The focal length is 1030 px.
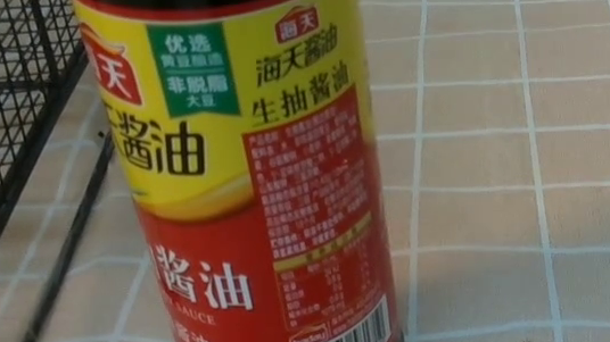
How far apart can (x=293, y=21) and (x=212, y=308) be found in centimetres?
7.9

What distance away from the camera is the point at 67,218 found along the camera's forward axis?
1.406ft

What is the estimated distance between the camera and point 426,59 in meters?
0.497

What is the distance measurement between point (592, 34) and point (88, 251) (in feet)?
0.839

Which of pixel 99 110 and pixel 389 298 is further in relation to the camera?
pixel 99 110

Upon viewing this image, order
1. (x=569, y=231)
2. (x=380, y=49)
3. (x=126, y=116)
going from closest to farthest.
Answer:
(x=126, y=116) < (x=569, y=231) < (x=380, y=49)

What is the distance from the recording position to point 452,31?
1.696 ft

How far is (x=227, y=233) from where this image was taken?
9.30 inches

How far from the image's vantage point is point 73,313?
38.6 cm

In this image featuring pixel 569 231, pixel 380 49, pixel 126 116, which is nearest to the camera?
pixel 126 116

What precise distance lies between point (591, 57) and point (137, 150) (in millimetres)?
307

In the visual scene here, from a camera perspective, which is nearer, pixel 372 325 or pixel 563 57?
pixel 372 325

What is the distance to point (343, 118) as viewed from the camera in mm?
234

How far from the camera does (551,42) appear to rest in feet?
1.620

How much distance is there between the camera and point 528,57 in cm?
48.7

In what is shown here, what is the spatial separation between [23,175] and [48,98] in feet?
0.144

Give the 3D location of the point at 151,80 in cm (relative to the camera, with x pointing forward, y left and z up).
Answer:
(21.2, 3.0, 1.8)

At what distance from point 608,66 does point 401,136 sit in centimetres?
10.9

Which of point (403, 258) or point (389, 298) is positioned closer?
point (389, 298)

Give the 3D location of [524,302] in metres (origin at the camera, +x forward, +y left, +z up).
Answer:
(0.356, -0.076, -0.047)

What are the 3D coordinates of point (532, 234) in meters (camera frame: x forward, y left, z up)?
(0.384, -0.085, -0.024)

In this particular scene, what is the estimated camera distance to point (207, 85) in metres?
0.212

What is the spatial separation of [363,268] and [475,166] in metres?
0.171
